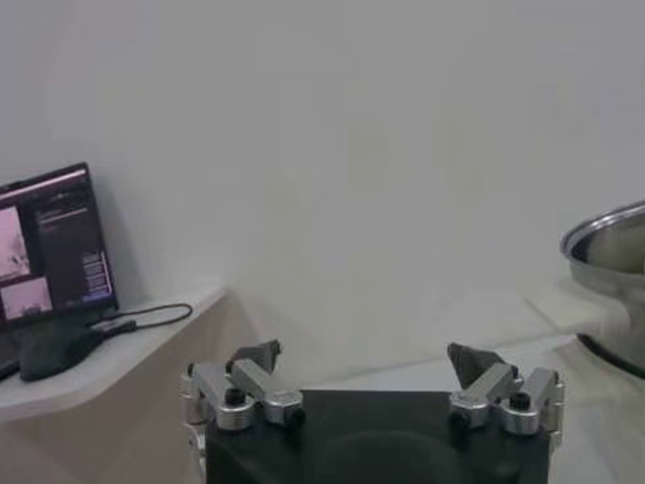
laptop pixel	(17,250)
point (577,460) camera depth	383 millimetres
